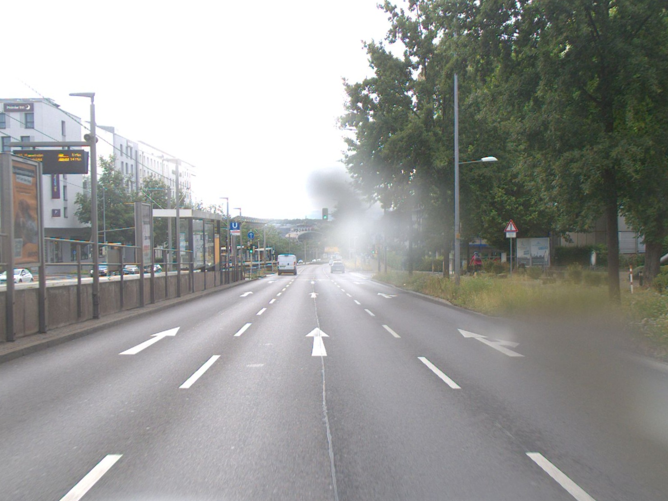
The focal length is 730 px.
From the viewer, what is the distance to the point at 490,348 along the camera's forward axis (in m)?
12.8

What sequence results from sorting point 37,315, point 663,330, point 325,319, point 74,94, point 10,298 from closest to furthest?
point 663,330
point 10,298
point 37,315
point 74,94
point 325,319

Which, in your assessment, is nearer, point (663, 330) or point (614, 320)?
point (663, 330)

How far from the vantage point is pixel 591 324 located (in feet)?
48.2

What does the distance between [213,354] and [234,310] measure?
10337mm

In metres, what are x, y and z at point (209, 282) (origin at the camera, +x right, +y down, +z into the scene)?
(-6.16, 1.51, 36.00)

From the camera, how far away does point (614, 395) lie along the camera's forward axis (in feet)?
27.9

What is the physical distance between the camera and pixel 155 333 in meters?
15.3

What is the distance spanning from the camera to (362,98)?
34.4 metres

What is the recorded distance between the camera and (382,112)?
1302 inches

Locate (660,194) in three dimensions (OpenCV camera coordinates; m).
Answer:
(6.79, -1.11, 15.18)

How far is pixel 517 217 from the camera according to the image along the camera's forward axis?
44.9 m

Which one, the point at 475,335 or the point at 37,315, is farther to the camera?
the point at 475,335

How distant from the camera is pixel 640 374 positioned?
993cm

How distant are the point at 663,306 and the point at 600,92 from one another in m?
5.63

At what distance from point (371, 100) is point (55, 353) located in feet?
83.7

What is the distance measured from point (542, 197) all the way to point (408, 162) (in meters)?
19.4

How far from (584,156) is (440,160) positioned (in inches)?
643

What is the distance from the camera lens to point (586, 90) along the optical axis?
16061 mm

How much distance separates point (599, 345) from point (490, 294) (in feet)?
42.9

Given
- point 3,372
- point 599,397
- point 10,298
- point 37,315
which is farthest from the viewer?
point 37,315

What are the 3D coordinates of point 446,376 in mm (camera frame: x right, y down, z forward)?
(1495, 1597, 9654)

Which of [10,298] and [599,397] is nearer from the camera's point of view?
[599,397]
